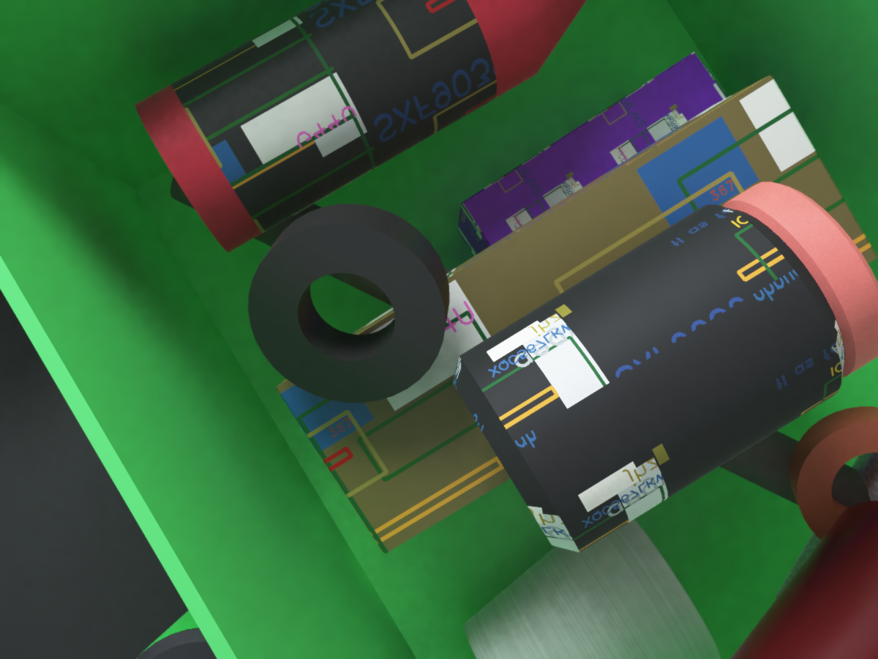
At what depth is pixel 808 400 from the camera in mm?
248

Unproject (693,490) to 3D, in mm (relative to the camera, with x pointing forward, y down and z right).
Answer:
(442, 82, 130)

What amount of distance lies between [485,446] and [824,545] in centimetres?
12.7

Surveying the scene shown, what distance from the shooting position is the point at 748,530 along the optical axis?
0.44 metres

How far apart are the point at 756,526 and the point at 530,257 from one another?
0.741ft

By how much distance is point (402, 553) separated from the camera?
0.44 metres

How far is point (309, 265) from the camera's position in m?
0.27

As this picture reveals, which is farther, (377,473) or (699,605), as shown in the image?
(699,605)

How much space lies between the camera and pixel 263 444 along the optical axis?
39.1 centimetres

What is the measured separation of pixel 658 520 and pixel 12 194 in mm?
330

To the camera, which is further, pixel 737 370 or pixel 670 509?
pixel 670 509

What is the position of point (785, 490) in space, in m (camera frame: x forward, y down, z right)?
(0.364, 0.068, 0.146)

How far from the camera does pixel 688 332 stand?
23.6 cm

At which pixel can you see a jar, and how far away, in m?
[672, 359], 0.235 m

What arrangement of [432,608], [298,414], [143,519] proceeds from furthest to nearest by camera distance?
1. [432,608]
2. [298,414]
3. [143,519]

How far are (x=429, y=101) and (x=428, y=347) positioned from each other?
0.10 metres

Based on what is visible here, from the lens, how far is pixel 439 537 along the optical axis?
0.44 m

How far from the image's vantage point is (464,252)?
0.45 m
